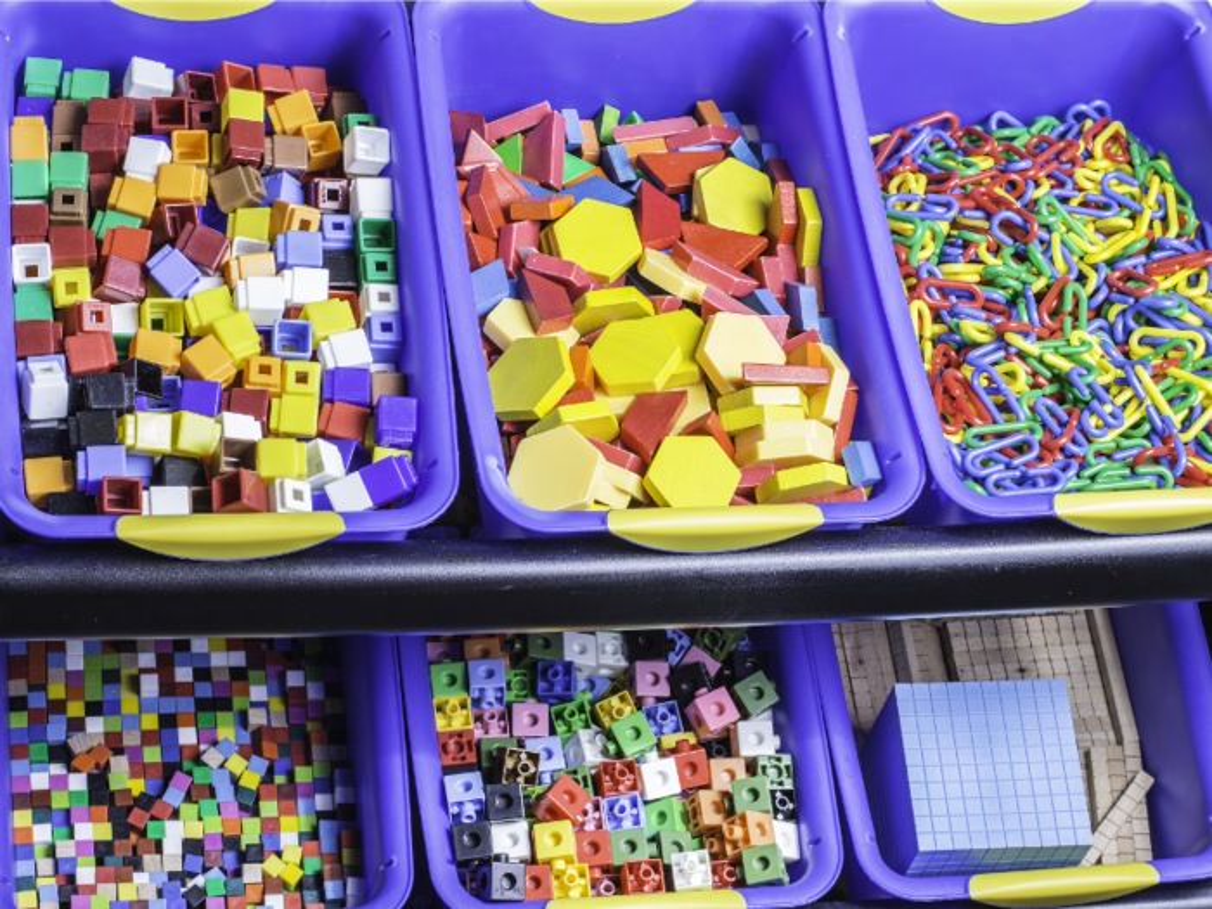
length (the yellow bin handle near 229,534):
113 mm
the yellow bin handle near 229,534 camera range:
1023 mm
